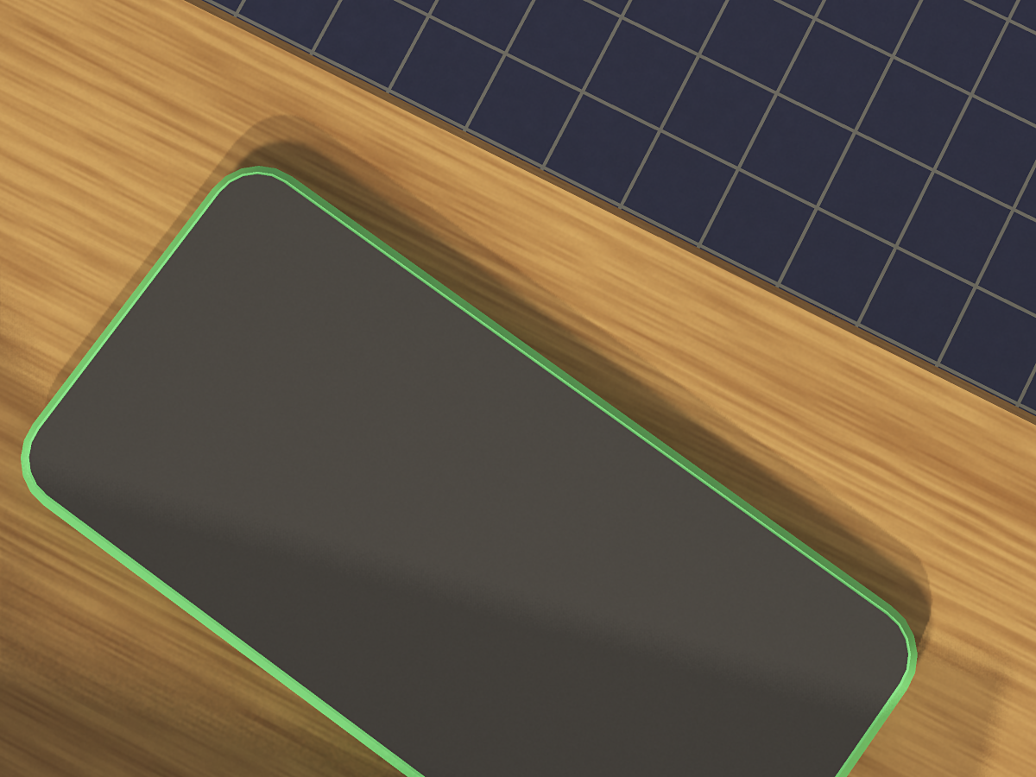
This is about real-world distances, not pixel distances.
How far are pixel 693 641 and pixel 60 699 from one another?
4.59 inches

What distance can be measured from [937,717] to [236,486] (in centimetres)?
13.5

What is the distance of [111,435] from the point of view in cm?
32.9

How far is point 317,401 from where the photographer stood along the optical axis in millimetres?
329

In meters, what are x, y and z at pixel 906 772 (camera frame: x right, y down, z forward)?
(0.071, 0.070, 0.328)

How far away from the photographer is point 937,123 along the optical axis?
1121 millimetres

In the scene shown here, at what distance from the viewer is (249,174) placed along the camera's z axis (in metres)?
0.335

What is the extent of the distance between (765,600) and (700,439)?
0.108ft

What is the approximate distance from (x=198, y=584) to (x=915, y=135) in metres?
0.873

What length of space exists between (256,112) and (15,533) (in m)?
0.092

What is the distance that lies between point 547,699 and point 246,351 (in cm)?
8.4

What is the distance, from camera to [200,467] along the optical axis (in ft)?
1.076

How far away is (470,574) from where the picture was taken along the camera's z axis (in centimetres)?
32.5

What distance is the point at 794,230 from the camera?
1.113 meters

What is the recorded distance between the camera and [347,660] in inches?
12.73

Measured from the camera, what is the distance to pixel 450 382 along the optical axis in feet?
1.082

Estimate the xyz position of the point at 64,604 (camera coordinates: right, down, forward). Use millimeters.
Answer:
(-84, 40, 333)

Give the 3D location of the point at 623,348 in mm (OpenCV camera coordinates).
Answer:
(20, -8, 339)
